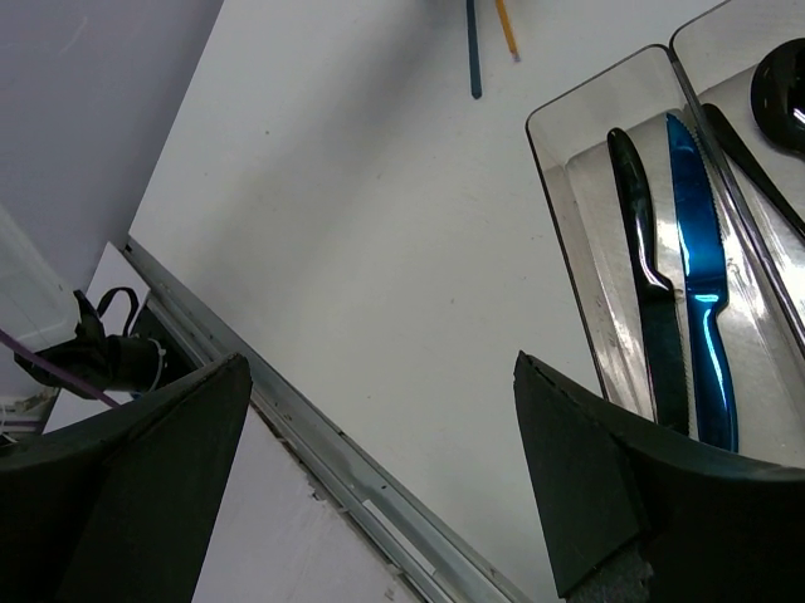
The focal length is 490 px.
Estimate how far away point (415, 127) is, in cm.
41.8
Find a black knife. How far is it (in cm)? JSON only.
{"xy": [648, 288], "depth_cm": 27.7}
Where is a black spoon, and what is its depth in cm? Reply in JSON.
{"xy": [780, 83], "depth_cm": 24.7}
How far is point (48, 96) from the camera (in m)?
0.65
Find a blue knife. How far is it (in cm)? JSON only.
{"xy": [703, 278], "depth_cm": 26.1}
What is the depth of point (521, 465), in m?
0.31
